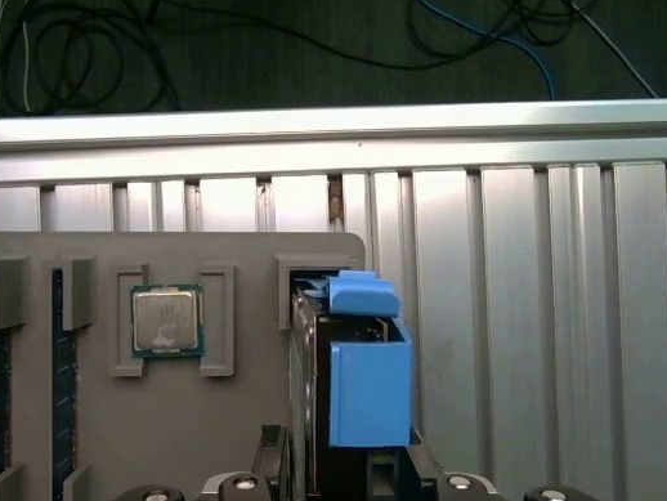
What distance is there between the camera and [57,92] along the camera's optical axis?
108.6 cm

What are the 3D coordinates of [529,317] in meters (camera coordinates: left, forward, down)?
(-0.113, 0.297, 0.039)

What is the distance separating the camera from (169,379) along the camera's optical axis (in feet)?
0.883

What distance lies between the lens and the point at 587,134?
0.996 ft

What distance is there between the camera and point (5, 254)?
0.846 ft

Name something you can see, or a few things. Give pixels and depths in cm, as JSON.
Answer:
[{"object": "grey tray", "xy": [249, 387], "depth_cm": 27.3}, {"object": "processor chip", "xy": [168, 322], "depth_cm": 25.8}, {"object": "disk", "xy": [366, 387], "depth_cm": 12.6}, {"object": "ribbed table", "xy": [544, 272], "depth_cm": 29.9}]

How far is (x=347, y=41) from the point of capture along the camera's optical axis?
1.135 metres

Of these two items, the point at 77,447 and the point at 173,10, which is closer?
the point at 77,447

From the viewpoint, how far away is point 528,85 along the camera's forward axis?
117.4 centimetres

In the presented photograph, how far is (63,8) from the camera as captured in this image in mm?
1089

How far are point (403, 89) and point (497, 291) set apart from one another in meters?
0.934

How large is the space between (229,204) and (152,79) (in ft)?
3.121

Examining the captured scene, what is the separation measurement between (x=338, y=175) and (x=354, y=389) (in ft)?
0.595

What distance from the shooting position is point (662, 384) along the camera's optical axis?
30.4cm

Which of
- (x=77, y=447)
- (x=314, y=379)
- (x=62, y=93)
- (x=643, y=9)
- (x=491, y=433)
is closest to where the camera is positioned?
(x=314, y=379)

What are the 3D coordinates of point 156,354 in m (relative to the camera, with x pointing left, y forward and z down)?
(0.092, 0.259, 0.054)

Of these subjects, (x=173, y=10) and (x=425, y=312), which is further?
(x=173, y=10)

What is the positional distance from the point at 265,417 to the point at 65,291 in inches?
4.81
